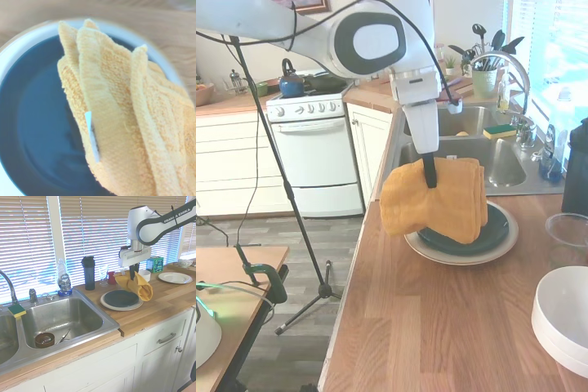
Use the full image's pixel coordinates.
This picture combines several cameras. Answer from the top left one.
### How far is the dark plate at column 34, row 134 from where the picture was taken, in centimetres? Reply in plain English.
The dark plate at column 34, row 134 sits 29cm from the camera.

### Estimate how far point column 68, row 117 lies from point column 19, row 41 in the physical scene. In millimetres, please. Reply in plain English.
In the real scene, point column 19, row 41 and point column 68, row 117 are separated by 108mm, point to point.

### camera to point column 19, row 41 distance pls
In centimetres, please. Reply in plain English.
In camera coordinates, point column 19, row 41 has a depth of 30cm.

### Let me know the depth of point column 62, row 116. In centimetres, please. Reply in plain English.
In this image, the depth of point column 62, row 116 is roughly 29cm.

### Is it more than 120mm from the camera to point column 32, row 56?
yes

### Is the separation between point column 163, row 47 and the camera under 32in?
yes

